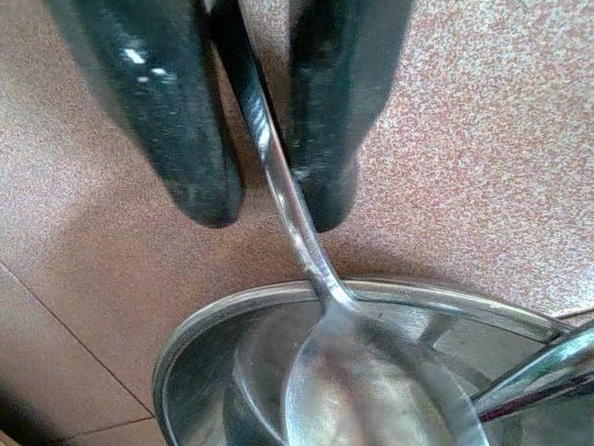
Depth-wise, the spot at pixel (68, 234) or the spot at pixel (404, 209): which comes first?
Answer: The spot at pixel (404, 209)
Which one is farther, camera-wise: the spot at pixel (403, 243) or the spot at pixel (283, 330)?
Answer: The spot at pixel (283, 330)
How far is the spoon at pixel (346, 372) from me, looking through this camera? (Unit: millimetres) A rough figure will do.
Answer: 103 mm
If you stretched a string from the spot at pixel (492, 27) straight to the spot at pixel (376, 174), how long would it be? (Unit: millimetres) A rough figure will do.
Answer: 42 mm
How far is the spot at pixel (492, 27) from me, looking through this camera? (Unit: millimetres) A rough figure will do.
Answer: 86 mm
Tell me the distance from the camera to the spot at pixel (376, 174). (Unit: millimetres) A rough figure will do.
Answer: 109 mm
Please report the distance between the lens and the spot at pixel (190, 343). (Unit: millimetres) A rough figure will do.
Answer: 121 mm
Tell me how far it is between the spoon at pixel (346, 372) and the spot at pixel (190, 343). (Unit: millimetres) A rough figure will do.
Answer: 49 mm
